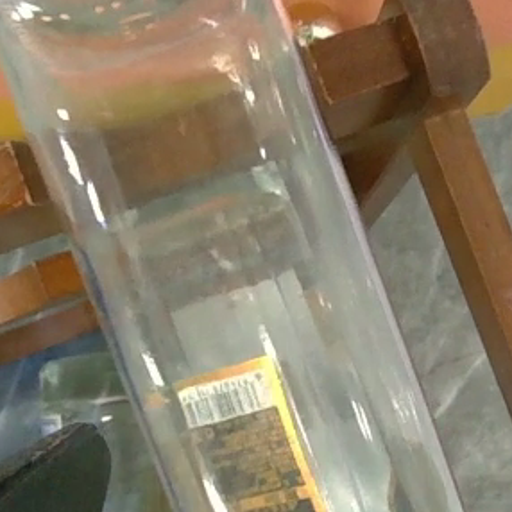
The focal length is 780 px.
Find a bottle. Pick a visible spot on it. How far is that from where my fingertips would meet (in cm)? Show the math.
Where the fingertips would meet: at (327, 445), depth ≈ 14.9 cm
Bottle: at (140, 29), depth ≈ 13.8 cm
Ahead = object depth − fingertip depth = 13.8 − 14.9 = -1.1 cm
Right of the fingertips ≈ -3.3 cm
Down from the fingertips ≈ -7.6 cm
Straight-line distance = √(ahead² + right² + down²) = √((-1.1)² + (-3.3)² + (-7.6)²) = 8.4 cm
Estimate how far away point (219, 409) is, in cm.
14.7
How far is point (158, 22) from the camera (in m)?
0.139
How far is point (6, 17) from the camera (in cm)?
13.4
